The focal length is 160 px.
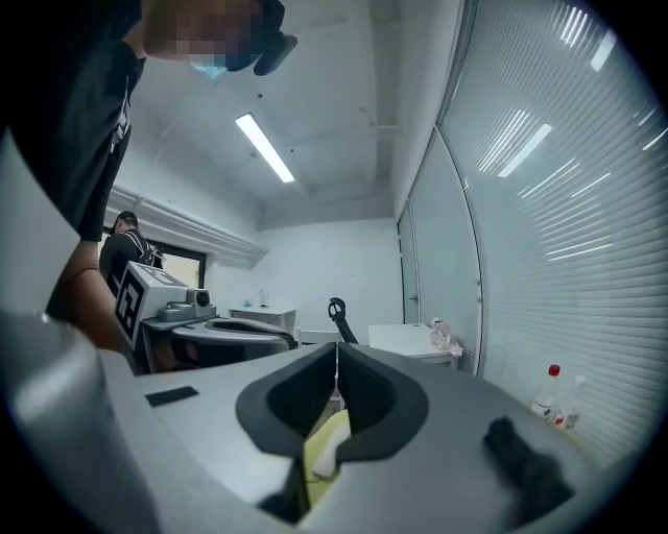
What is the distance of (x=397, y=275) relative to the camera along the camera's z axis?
9.298 ft

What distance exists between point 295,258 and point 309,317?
1.256 meters

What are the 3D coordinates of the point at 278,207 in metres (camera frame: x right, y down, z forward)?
(-1.428, -1.417, 3.556)

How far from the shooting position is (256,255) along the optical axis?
3.450 m

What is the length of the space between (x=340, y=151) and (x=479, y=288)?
288.1 centimetres

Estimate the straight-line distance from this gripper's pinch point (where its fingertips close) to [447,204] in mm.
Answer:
1358

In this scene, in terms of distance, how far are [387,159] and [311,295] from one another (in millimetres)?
3094

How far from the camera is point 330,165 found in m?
2.771

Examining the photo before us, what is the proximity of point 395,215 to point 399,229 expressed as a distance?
0.380 metres

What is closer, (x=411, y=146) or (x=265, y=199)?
(x=411, y=146)

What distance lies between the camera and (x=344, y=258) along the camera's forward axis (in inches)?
120.95

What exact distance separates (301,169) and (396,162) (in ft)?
5.909

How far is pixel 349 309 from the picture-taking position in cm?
290.1

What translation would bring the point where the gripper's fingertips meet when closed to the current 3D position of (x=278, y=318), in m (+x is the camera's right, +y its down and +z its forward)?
(-1.123, 0.973, 2.723)

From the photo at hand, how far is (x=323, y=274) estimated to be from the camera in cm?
309.4

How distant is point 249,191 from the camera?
3.131 meters

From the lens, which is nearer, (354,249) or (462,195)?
(462,195)

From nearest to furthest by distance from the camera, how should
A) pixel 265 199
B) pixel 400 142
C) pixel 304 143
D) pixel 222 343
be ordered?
1. pixel 222 343
2. pixel 400 142
3. pixel 304 143
4. pixel 265 199

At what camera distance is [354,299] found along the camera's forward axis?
2913mm

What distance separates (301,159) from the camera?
254.0 cm

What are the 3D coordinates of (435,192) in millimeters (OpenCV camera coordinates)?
(872, -646, 1185)

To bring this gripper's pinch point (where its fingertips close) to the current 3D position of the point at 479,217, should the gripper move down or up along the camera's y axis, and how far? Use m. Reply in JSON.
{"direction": "up", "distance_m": 0.321}

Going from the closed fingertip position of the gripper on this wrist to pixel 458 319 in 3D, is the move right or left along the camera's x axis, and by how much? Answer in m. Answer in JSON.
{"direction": "right", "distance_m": 0.872}

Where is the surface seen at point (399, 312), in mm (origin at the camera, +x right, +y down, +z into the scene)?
(1148, 871, 2731)

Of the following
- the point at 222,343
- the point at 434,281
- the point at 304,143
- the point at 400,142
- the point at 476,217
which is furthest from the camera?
the point at 304,143

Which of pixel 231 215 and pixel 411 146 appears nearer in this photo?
pixel 411 146

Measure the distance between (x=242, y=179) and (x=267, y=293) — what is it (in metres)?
2.470
